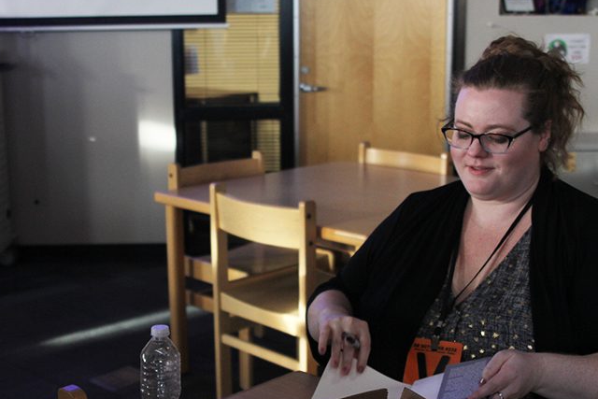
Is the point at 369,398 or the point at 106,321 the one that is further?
the point at 106,321

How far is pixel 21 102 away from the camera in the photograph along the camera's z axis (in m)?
5.24

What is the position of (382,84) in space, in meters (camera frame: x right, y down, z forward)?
(0.48, -0.67, 5.38)

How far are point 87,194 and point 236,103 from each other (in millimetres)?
1020

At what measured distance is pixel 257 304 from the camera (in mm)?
2959

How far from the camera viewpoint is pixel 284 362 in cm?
288

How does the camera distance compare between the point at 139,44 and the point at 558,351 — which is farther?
the point at 139,44

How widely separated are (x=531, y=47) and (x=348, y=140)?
146 inches

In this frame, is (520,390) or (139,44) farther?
(139,44)

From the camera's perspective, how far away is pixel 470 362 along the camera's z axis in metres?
1.43

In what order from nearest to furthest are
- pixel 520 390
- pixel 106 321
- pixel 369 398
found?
1. pixel 369 398
2. pixel 520 390
3. pixel 106 321

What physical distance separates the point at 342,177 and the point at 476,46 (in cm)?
202

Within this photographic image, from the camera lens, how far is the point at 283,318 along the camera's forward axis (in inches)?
112

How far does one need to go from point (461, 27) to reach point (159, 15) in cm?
170

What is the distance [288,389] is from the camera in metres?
1.56

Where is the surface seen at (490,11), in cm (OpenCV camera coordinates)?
(108, -106, 529)

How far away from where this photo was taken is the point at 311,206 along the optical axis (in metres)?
2.68

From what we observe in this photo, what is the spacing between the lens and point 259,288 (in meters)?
3.11

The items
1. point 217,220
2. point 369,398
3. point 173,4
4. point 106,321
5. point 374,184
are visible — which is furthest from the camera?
point 173,4

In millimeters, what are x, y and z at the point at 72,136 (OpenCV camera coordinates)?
(-1301, -359, 5298)

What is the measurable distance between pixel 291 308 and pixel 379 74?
2724 millimetres

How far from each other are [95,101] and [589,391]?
4.21 metres

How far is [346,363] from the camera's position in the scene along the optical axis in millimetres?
1513
